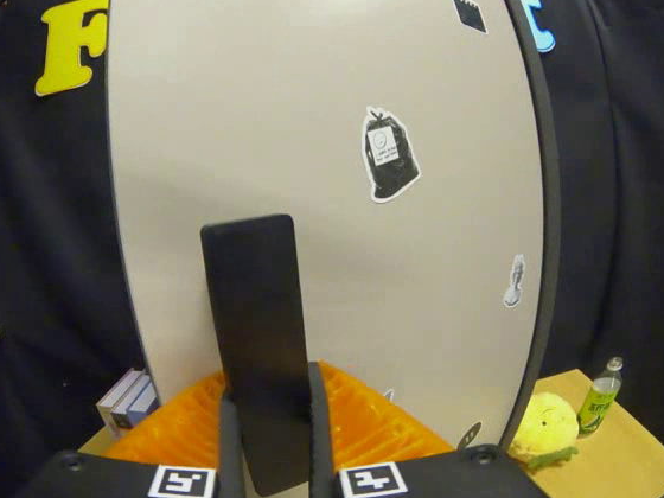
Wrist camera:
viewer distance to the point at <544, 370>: 103.6cm
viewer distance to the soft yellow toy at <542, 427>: 57.0cm
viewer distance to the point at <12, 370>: 74.1cm
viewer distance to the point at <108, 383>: 85.8cm
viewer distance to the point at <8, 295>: 73.9cm
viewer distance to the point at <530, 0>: 78.4cm
